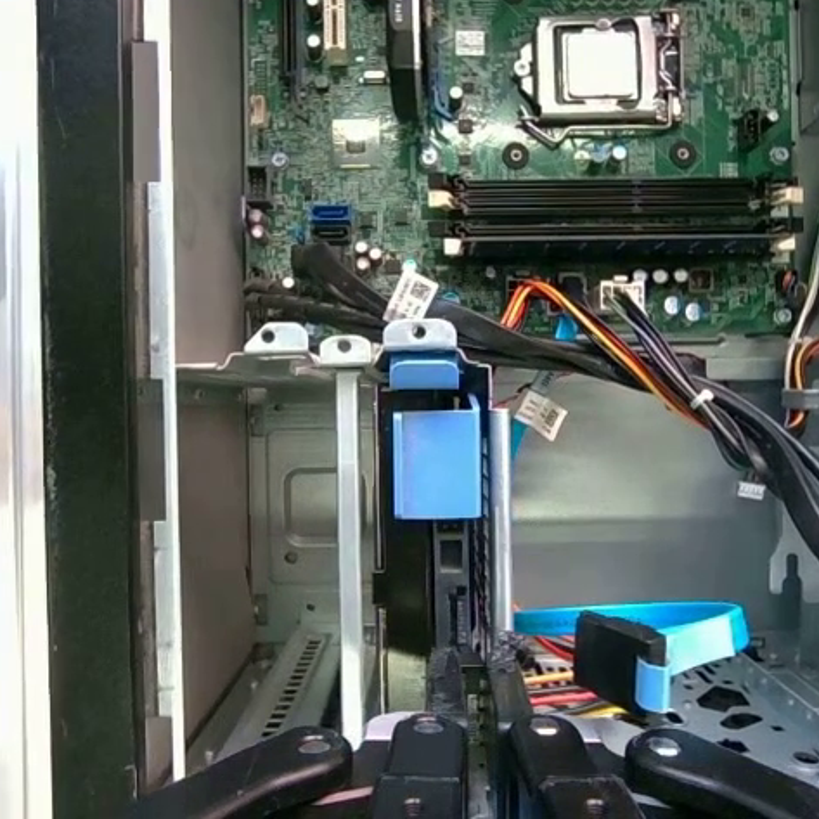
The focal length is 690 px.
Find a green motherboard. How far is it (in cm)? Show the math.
Location: (329, 142)
Opposite edges: (248, 162), (792, 162)
Span in the image = 792 - 248 = 544 px
Physical span ≈ 24.3 cm
Distance = focal length × physical span / span in the image = 690 × 24.3 / 544 = 30.8 cm
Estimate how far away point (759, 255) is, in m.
0.31
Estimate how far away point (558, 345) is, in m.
0.26
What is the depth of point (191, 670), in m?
0.21
